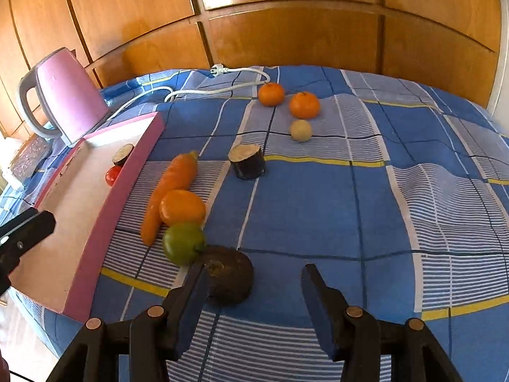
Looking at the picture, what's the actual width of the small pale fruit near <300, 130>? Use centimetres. I'd put it at 2.5 cm.
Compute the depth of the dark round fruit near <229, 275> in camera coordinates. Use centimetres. That's 12.9 cm.
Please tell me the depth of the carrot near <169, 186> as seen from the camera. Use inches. Maybe 7.6 in.
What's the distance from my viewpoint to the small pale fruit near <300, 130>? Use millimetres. 229 mm, roughly.
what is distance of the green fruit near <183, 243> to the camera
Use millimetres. Approximately 146 mm.
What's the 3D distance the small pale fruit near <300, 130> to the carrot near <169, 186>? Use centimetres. Just about 14.9 cm.
